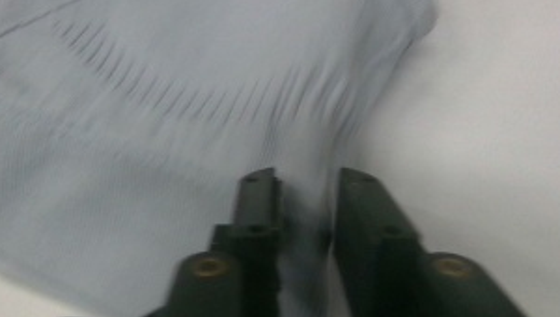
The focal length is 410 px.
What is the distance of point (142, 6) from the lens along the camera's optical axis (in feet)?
0.527

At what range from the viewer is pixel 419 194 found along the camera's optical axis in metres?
0.143

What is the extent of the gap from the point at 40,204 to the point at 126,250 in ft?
0.121

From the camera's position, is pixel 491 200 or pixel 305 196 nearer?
pixel 305 196

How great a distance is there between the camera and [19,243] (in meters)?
0.125

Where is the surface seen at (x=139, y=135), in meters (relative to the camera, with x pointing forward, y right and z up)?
(0.125, -0.044, 0.007)

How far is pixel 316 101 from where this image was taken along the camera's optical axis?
11.1 cm

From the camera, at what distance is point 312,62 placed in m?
0.120

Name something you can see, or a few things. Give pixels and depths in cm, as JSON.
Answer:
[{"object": "fabric", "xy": [152, 99], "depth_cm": 13.3}]

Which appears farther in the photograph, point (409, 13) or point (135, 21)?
point (135, 21)

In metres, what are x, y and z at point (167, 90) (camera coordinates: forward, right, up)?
(0.134, -0.037, 0.022)

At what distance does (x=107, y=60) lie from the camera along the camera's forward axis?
149mm

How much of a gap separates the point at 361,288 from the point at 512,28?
0.147 m

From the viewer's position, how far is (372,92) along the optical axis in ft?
0.394

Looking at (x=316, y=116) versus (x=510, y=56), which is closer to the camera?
(x=316, y=116)

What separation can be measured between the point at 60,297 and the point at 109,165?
42 millimetres

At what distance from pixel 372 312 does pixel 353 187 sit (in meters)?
0.027

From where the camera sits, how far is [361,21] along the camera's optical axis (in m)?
0.125
